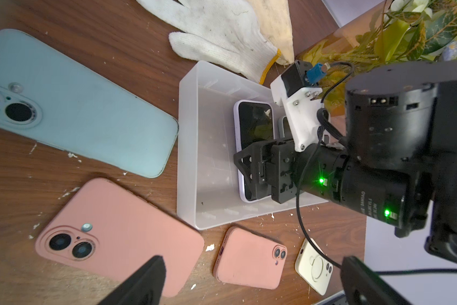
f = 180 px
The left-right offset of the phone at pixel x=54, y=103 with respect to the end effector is 18 centimeters to the left.
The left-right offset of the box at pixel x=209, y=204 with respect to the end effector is 6 centimeters to the left.
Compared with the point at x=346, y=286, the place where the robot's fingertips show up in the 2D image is higher.
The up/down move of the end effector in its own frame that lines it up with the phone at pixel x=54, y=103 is 5 centimeters up.
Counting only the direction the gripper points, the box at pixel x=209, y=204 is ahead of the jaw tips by 14 centimeters.
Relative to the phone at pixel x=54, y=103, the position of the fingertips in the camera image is lower.
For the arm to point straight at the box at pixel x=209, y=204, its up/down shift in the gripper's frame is 10 centimeters down.
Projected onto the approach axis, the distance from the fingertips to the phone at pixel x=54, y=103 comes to 10 centimeters.
